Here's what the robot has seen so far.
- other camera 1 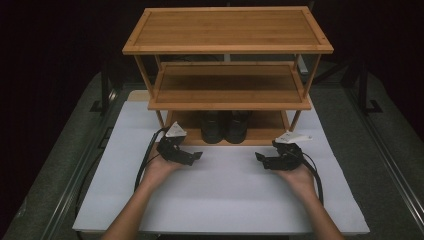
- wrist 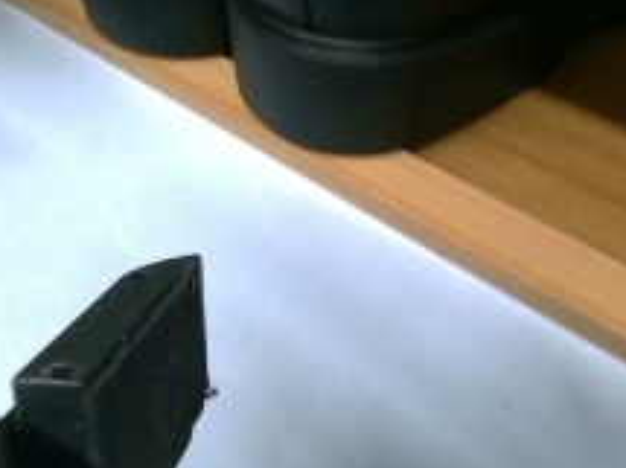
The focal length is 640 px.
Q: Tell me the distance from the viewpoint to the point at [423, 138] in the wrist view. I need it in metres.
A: 0.196m
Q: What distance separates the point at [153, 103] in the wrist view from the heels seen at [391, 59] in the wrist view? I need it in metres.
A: 0.097m
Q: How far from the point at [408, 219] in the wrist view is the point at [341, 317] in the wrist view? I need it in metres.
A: 0.035m
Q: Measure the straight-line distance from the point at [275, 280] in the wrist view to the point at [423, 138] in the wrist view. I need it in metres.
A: 0.065m
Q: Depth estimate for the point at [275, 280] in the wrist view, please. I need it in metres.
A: 0.178m
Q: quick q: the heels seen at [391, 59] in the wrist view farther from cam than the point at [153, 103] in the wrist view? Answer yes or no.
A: no
